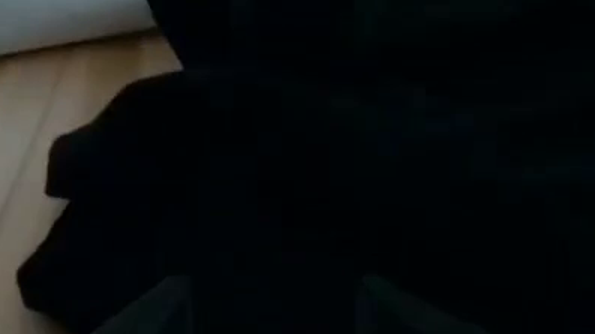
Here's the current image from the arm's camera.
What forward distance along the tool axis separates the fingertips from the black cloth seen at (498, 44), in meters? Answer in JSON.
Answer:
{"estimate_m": 0.178}
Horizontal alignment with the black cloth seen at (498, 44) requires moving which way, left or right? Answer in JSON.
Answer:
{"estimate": "right"}
